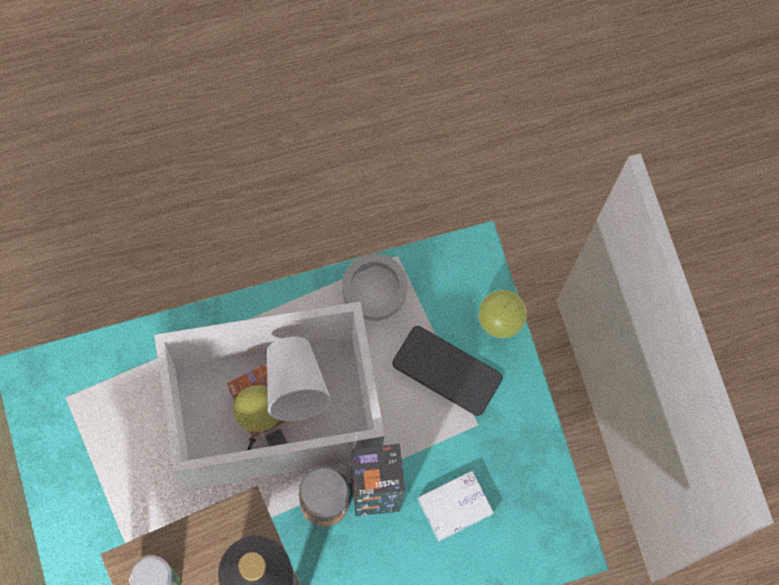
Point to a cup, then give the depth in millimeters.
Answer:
(294, 381), 2226 millimeters

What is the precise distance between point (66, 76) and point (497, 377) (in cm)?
136.4

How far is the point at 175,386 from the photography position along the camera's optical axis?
236.5 cm

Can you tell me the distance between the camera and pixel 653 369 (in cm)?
263.4

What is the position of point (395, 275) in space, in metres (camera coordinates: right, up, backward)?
(0.010, 0.026, -2.471)

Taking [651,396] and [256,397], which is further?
[651,396]

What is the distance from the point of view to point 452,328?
2.462 metres

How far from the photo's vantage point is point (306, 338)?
2.392 metres

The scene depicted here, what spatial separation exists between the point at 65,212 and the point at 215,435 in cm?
101.2

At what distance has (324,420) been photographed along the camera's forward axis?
2.412m

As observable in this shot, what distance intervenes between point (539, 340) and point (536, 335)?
0.042 ft

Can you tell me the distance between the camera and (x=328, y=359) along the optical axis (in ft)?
7.999

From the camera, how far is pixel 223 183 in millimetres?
3276

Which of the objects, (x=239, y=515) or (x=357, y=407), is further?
(x=357, y=407)

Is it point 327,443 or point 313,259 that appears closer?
point 327,443

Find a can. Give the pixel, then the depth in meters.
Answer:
(324, 496), 2.273 meters

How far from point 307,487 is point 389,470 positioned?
15.0 cm

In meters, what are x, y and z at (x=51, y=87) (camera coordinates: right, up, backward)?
(-0.710, 0.431, -3.321)

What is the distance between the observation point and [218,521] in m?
2.121
